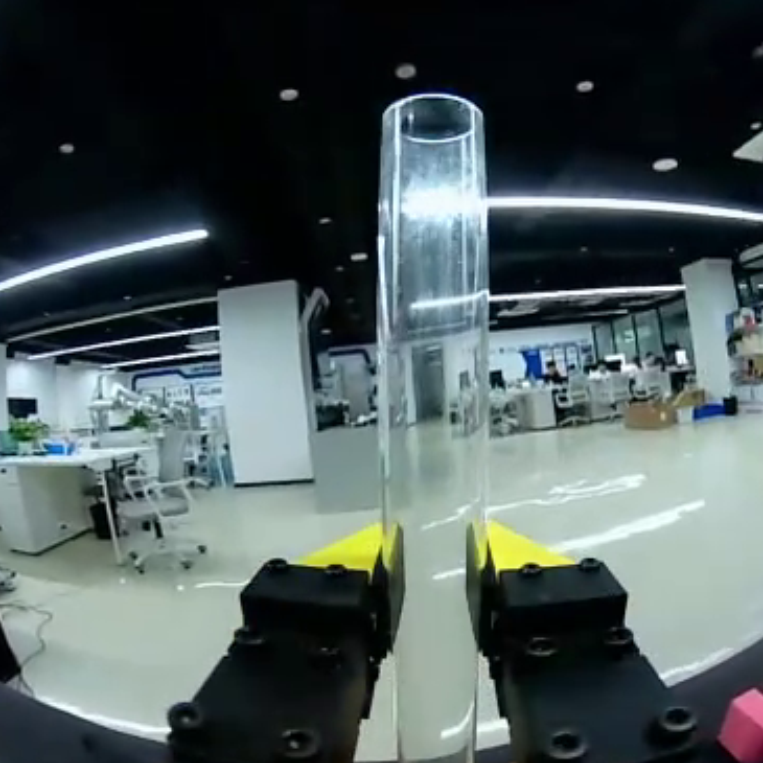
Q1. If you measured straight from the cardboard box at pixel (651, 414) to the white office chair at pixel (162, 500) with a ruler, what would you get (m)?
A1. 5.488

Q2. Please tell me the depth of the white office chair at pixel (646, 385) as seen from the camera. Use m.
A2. 5.556

